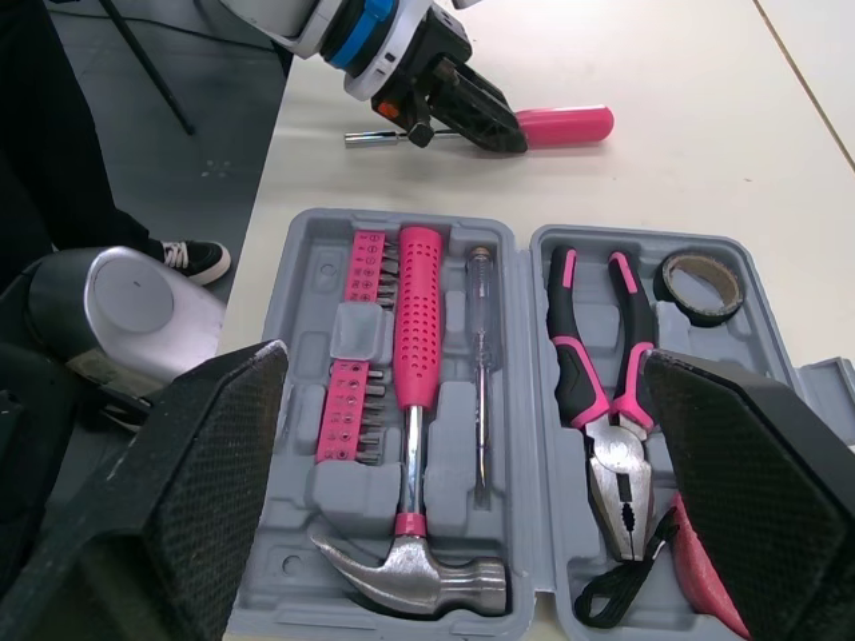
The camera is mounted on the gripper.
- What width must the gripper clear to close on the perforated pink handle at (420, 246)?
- 2.1 centimeters.
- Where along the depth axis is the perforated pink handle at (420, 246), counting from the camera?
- 27.0 centimeters.
